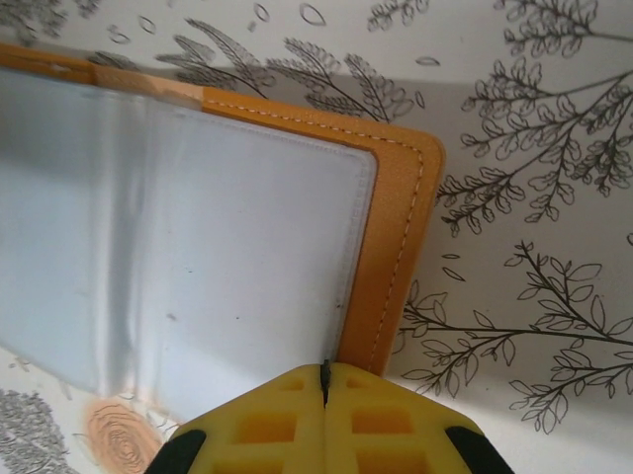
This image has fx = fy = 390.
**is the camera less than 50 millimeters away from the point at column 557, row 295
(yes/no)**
No

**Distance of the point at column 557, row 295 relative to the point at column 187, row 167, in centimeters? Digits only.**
9.4

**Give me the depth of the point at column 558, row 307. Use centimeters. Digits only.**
8.7

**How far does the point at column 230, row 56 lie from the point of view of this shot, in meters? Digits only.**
0.098

